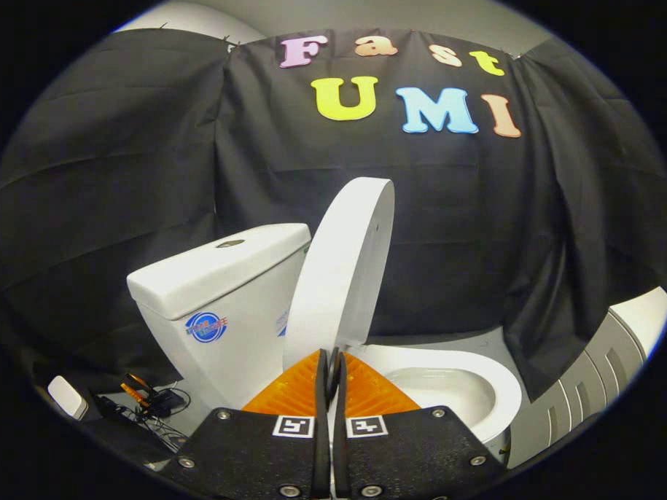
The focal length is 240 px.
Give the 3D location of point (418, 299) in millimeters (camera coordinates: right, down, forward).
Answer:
(426, 285, 1118)

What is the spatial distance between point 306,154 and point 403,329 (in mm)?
1152

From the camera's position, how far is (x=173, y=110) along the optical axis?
79.3 centimetres

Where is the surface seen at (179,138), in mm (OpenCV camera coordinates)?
(-765, -644, 881)

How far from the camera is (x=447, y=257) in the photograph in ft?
3.48

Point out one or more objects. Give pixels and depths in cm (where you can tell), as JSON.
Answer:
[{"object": "open bowl", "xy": [446, 391]}, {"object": "tank", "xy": [220, 275], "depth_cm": 25.2}, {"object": "toilet lid", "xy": [340, 267]}]

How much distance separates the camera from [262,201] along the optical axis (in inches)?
45.73

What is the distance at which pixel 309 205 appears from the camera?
1139 millimetres

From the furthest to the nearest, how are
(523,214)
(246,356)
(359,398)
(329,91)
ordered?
(329,91) > (523,214) > (246,356) > (359,398)

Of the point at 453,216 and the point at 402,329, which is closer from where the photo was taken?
the point at 453,216

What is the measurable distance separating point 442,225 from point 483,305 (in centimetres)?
56.5

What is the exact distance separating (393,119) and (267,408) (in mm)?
1321

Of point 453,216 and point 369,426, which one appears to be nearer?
point 369,426

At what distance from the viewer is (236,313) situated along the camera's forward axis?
10.86 inches

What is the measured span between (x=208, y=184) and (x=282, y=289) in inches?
40.07

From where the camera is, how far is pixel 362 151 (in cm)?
107.8

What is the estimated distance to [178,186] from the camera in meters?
0.93

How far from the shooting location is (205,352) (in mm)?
224
